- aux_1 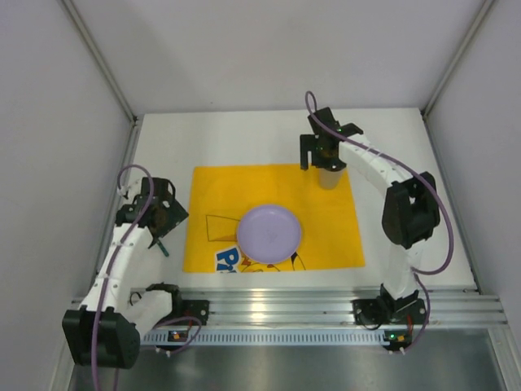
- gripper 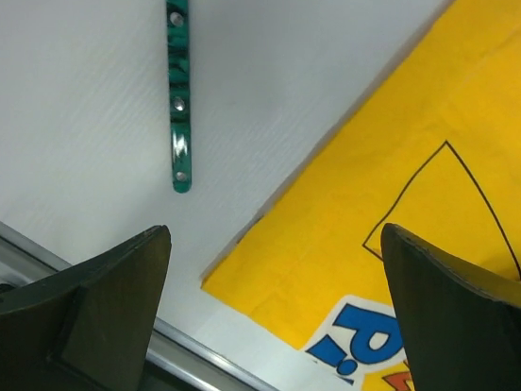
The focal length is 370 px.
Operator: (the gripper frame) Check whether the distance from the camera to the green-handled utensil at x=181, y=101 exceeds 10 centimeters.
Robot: yes
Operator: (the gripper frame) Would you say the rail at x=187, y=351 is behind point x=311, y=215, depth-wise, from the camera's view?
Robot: yes
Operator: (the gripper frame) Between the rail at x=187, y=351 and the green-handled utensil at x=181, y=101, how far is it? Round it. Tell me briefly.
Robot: 20 centimeters
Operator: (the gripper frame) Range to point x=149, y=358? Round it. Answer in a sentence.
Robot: I'd estimate 29 centimeters.
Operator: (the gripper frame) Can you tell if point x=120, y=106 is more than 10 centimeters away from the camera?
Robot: yes
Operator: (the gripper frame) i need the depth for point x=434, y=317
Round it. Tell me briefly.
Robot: Looks like 10 centimeters.
